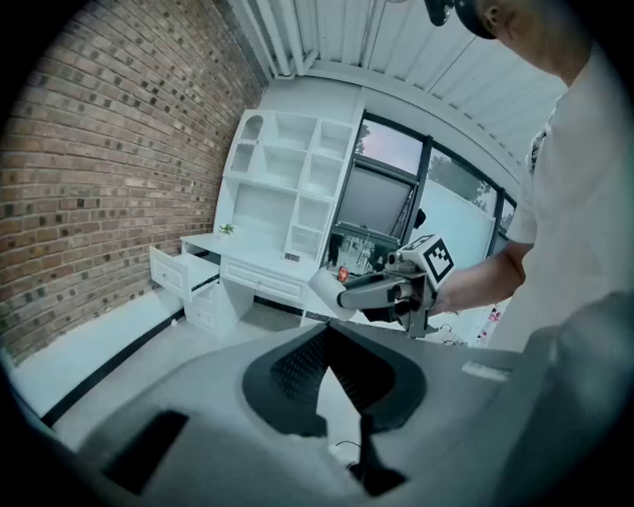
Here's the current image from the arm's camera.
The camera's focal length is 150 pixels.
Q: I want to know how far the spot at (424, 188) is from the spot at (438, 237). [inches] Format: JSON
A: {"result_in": 79.4}
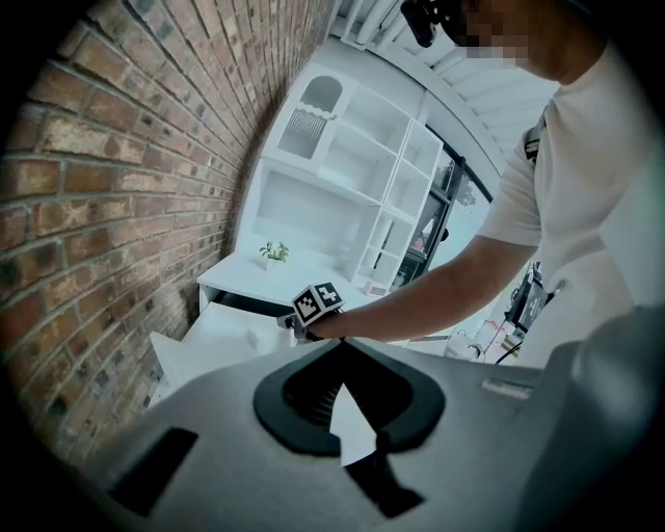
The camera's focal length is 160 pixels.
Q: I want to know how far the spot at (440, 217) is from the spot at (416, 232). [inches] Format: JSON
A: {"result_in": 15.6}
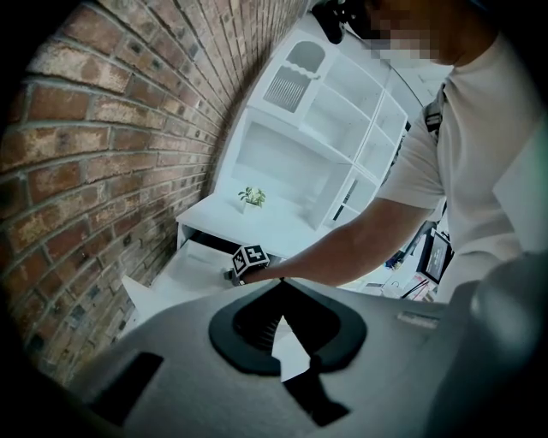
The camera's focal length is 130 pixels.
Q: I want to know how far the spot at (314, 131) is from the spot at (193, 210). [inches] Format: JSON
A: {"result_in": 36.4}
